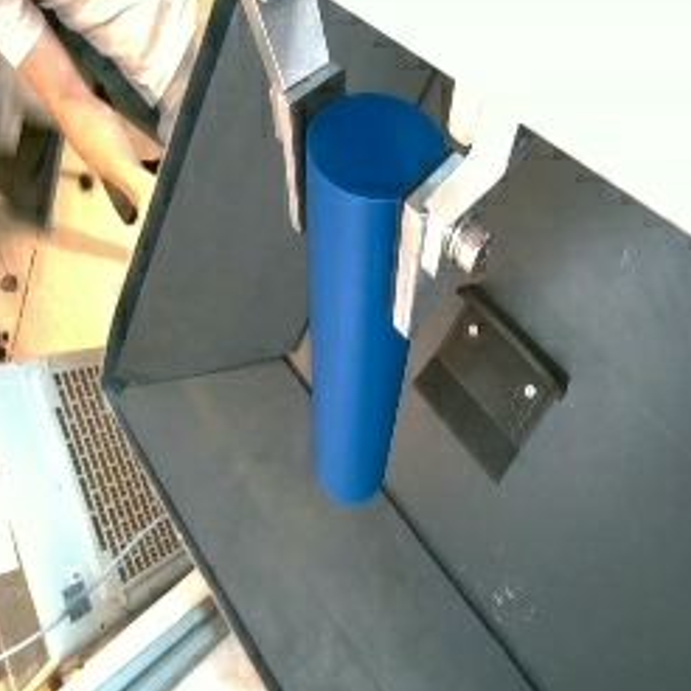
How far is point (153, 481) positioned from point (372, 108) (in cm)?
53.1

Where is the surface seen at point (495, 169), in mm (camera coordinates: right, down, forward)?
(34, -29, 97)

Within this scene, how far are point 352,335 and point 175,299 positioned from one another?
1.533 feet

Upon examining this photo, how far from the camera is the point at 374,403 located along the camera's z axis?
6.78 inches

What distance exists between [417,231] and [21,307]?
9.695 feet

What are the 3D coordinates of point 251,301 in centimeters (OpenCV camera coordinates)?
(-12.3, -4.3, 57.1)

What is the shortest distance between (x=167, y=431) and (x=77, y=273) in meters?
1.904

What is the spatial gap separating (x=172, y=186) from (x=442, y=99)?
12.54 inches

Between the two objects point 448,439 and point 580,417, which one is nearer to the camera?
point 580,417

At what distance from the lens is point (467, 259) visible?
0.345 feet

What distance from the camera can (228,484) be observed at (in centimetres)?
55.5

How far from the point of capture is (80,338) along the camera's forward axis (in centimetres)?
214.1

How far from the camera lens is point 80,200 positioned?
2.063 m

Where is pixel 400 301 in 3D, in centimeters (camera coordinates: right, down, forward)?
(1.6, -1.0, 13.0)

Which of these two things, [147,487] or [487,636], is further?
[147,487]

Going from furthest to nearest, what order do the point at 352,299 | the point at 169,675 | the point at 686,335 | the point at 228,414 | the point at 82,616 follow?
the point at 82,616, the point at 228,414, the point at 169,675, the point at 686,335, the point at 352,299

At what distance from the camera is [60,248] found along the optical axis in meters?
2.167

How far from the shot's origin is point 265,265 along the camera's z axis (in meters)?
0.552

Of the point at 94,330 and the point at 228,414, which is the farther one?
the point at 94,330

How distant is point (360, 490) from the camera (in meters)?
0.216

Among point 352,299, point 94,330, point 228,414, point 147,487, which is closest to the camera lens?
point 352,299

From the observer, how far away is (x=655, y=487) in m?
0.417

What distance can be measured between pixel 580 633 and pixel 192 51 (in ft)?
3.020
